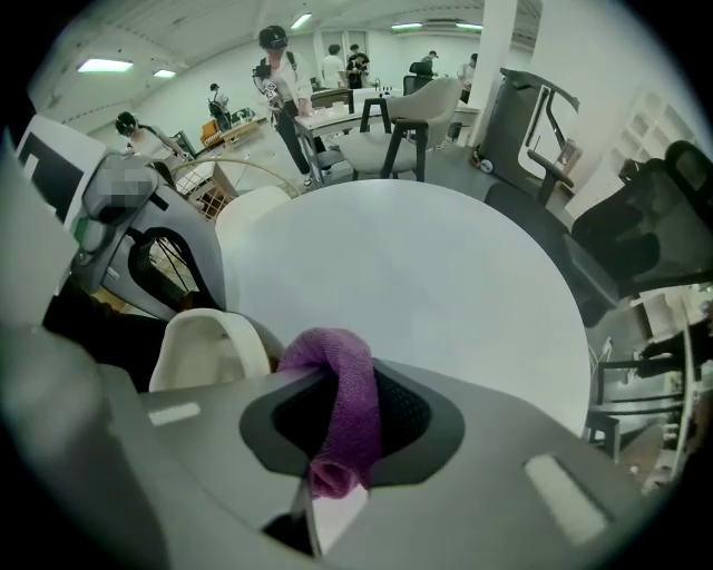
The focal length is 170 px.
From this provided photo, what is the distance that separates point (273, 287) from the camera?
175 millimetres

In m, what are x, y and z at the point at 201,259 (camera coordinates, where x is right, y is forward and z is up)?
(-0.130, 0.110, 0.016)

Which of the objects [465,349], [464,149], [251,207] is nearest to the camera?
[465,349]

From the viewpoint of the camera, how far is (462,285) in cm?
15.2

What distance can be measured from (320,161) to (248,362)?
1474 mm

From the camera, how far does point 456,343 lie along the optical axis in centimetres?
13.2

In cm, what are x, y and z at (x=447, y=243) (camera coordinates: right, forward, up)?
(10.1, 17.3, 4.1)

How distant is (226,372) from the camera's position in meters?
0.13

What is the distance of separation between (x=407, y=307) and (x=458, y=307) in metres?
0.05

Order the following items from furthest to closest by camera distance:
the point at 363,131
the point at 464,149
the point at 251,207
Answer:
the point at 464,149 → the point at 363,131 → the point at 251,207

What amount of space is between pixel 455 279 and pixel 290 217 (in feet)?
0.71

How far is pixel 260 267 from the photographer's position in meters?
0.19

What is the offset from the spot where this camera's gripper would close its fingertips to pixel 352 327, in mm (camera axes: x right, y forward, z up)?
(3, 43, 9)

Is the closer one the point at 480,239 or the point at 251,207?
the point at 480,239

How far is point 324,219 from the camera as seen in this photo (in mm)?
205

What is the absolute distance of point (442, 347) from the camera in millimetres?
132

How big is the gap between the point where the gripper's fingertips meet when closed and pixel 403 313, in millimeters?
69

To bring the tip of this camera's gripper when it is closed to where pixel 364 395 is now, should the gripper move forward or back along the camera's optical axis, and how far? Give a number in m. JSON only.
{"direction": "back", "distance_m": 0.029}

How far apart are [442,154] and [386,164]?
5.091 feet

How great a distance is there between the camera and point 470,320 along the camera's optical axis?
0.14 metres

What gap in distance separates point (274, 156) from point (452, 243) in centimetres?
317.1

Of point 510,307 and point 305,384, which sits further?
point 510,307

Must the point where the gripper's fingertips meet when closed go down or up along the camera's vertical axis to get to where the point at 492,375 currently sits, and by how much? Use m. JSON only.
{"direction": "down", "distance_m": 0.033}

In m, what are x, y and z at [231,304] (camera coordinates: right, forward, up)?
(-0.149, 0.171, -0.030)

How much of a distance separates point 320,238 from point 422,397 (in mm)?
182

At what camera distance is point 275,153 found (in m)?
2.27

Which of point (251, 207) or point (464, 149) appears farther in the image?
point (464, 149)
